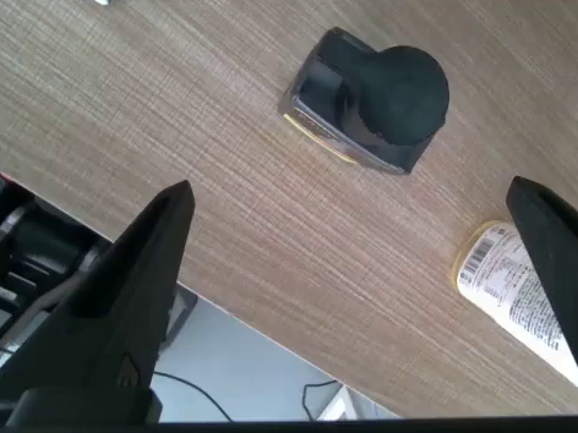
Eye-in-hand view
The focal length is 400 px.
Between the pale tube at (514, 289) and the surface at (268, 199), the one closer to the camera is the pale tube at (514, 289).
From where the picture was taken, the surface at (288, 20) is about 24.3 cm away.
Along the camera's viewing axis, the surface at (181, 152) is 25.1 cm out.
The pale tube at (514, 289) and the surface at (374, 188) sit about 10.4 cm from each other.
The depth of the surface at (374, 188) is 26.5 cm.
The estimated depth of the surface at (494, 118) from the camera is 26.4 cm.
